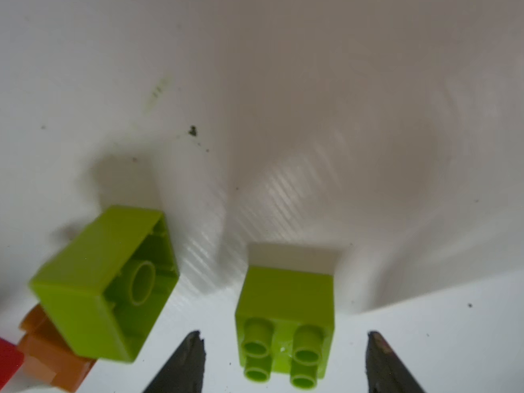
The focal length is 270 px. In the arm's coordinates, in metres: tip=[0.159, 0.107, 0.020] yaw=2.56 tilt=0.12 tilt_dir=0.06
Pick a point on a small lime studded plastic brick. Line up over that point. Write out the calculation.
Small lime studded plastic brick: pixel (285, 319)
Where the gripper would land: (284, 352)
Error right in the image ~ 0.000 m
Error up in the image ~ 0.018 m
Image right, in the arm's axes = (cos(yaw), sin(yaw)) = (cos(2.56), sin(2.56)) = (-0.836, 0.549)
Image up, in the arm's axes = (-sin(yaw), cos(yaw)) = (-0.549, -0.836)
Move = error right * image right + error up * image up = 0.000 * (-0.836, 0.549) + 0.018 * (-0.549, -0.836) = (-0.010, -0.015) m
New position = tip + move = (0.159, 0.107) + (-0.010, -0.015) = (0.149, 0.092) m
Distance to move = sqrt((-0.010)**2 + (-0.015)**2) = 0.018 m
Lined up to begin with (within 0.02 m)? 0.018 < 0.02, so yes
